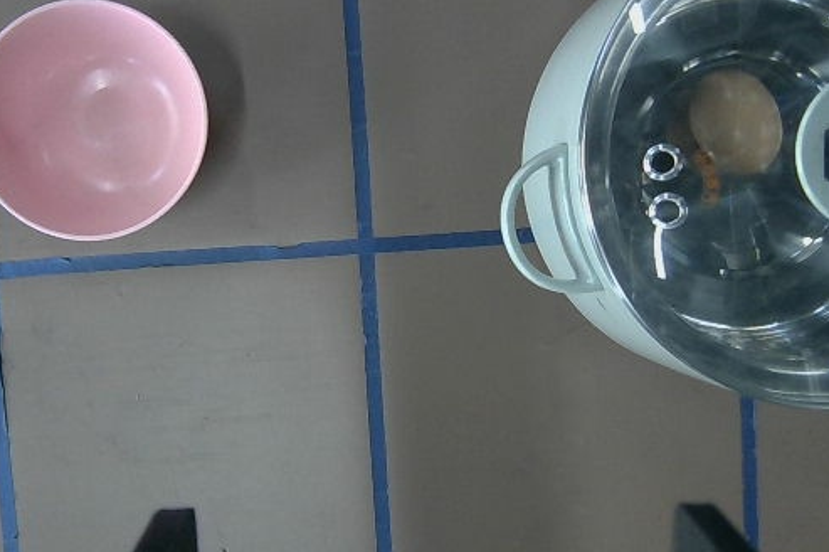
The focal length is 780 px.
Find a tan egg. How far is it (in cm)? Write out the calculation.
Location: (737, 125)
Opposite edges: (735, 69), (735, 174)
Size in the image = 174 − 69 = 105 px
Actual size ≈ 5.7 cm
Depth = focal length × actual size / size in the image = 780 × 5.7 / 105 = 42.3 cm
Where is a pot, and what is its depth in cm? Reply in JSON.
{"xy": [710, 182], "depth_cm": 43.5}
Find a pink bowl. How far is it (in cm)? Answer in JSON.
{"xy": [86, 111], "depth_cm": 48.1}
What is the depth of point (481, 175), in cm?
49.3
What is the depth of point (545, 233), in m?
0.42
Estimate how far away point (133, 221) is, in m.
0.45
